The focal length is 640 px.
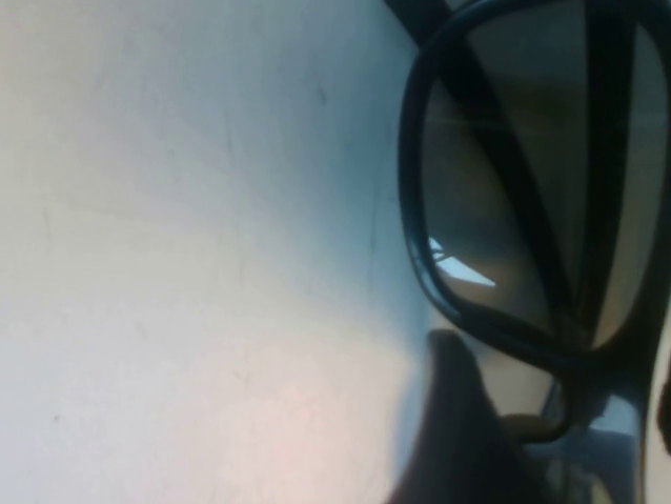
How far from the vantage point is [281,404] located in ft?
0.480

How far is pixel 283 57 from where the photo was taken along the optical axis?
0.125 meters

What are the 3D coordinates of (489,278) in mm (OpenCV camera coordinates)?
(33, 6, 135)

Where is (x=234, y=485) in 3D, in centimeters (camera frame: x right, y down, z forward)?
(-2.4, 5.5, 15.1)

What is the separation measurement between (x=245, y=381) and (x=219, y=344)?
0.036 feet

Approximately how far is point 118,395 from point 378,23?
0.313 feet

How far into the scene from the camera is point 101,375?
0.457ft

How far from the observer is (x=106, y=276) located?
5.24 inches

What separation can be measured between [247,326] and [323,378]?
21mm

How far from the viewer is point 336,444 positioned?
0.151m

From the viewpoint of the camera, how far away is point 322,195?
0.131 m

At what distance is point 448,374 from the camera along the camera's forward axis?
0.312 feet

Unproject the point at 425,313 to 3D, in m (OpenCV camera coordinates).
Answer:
(0.020, 0.013, 0.140)

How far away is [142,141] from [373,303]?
5.8cm

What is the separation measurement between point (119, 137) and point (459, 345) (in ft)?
0.248

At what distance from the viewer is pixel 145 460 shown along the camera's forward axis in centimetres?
14.6

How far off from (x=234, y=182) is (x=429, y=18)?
0.161ft

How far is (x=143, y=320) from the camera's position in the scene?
5.38 inches
